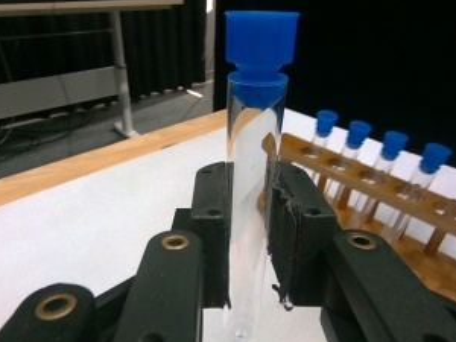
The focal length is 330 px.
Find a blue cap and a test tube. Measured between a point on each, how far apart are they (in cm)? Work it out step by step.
Blue cap: pixel (435, 155), depth ≈ 23.8 cm
Test tube: pixel (395, 139), depth ≈ 25.7 cm
Gap across the image ≈ 2.3 cm
Depth gap = 25.7 − 23.8 = 1.9 cm
Distance = √(gap across the image² + depth gap²) = √(2.3² + 1.9²) = 3.0 cm
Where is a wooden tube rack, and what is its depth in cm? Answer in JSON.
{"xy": [450, 277], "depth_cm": 28.2}
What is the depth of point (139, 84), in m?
2.354
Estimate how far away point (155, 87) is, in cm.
246.2
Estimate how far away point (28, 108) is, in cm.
157.2
